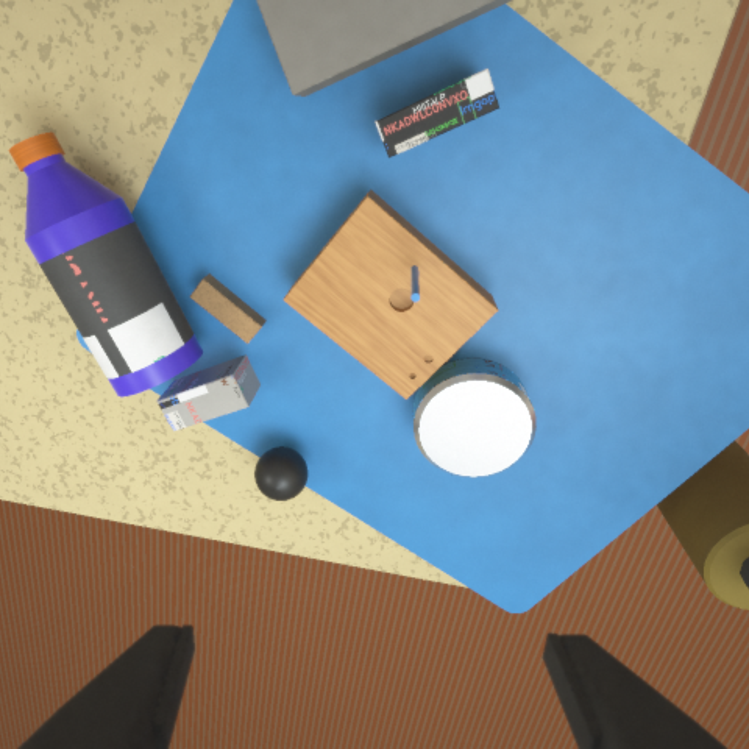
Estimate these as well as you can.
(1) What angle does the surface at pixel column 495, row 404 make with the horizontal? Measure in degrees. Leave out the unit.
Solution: 0
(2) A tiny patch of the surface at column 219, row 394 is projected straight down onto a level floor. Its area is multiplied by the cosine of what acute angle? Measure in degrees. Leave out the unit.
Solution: 0
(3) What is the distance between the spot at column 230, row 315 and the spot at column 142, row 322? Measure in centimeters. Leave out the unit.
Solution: 6
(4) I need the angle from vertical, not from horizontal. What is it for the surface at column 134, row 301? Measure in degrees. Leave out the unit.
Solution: 46
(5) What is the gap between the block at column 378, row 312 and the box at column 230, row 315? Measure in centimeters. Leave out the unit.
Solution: 3
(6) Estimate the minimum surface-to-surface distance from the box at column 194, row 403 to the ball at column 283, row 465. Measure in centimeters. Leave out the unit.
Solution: 5
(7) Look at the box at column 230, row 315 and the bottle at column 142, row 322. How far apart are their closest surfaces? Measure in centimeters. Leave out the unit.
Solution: 1
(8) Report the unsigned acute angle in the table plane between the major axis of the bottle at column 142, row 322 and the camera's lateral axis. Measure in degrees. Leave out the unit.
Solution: 69
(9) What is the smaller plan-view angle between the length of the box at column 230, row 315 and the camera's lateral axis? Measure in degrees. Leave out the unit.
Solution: 42
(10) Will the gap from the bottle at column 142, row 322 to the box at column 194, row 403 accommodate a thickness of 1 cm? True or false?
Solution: true
